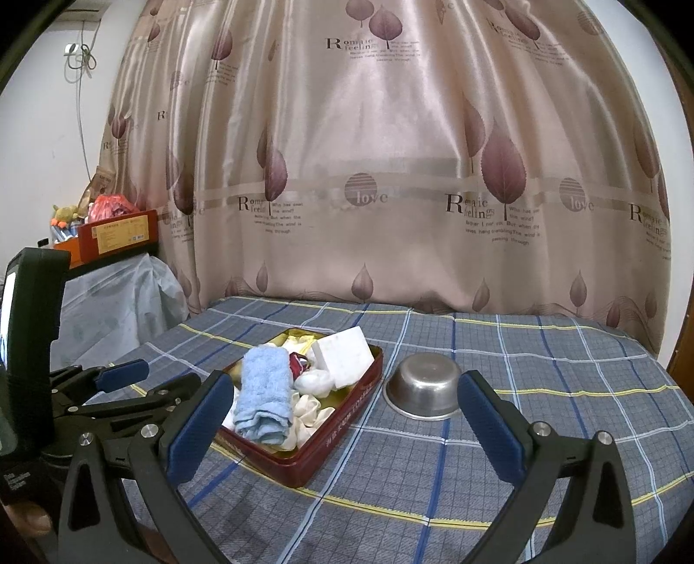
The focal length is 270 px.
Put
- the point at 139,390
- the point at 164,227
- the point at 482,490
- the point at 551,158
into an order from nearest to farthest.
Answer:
the point at 482,490
the point at 139,390
the point at 551,158
the point at 164,227

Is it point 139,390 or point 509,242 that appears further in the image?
point 509,242

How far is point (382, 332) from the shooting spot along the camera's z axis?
0.530 meters

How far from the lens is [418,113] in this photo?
456mm

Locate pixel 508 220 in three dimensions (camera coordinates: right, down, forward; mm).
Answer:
(320, -147, 442)

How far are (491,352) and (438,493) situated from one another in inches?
12.00

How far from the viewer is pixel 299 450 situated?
209 mm

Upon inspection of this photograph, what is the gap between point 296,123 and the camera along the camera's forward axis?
0.535 m

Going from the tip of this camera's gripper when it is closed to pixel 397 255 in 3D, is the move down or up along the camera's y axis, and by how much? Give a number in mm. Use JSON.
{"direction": "up", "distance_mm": 125}

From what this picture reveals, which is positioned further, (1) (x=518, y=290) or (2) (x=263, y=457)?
(1) (x=518, y=290)

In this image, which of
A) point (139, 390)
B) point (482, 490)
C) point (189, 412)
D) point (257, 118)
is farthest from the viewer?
point (257, 118)

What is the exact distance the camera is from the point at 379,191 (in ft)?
1.835

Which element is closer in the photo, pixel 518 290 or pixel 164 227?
pixel 518 290

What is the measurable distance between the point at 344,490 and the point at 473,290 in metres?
0.480

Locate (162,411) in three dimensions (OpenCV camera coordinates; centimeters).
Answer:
(-9.0, 5.8, 9.9)

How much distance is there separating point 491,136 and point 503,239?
207mm

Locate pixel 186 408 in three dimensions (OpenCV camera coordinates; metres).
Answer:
(-0.055, 0.039, 0.074)

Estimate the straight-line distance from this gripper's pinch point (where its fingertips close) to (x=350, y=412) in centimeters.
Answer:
19.3

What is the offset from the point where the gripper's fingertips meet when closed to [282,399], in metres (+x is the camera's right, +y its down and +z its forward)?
(-0.063, 0.067, 0.116)

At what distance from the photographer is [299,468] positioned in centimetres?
20.6

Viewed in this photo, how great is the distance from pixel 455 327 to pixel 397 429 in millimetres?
299

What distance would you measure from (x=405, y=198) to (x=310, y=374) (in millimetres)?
425

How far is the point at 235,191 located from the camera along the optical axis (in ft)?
2.236

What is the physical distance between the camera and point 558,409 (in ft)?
0.856

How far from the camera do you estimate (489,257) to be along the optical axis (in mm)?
497

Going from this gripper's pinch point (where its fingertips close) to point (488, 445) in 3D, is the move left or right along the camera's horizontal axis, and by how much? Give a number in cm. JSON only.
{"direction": "right", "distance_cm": 4.9}

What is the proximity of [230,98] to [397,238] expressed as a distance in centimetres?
62.9
